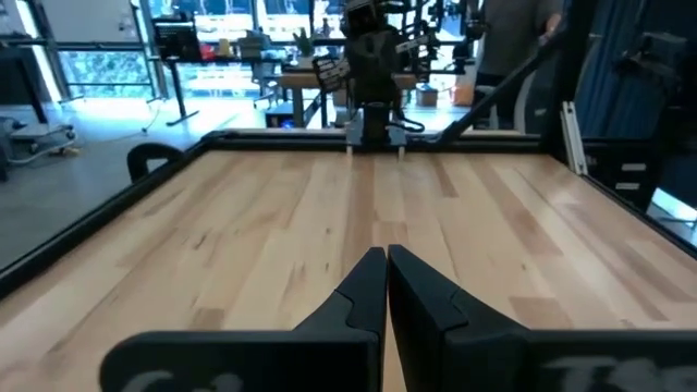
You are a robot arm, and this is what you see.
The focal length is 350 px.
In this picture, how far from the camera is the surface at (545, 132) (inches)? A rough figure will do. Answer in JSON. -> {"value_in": 28}
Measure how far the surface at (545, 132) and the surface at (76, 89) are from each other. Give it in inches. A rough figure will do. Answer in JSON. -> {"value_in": 210}
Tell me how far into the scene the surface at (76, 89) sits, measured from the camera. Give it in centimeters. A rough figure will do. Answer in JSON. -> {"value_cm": 429}
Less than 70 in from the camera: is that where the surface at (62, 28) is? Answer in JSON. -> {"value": false}
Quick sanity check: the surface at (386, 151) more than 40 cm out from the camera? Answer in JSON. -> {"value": true}
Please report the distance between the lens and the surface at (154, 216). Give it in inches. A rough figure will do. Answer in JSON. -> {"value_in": 20}
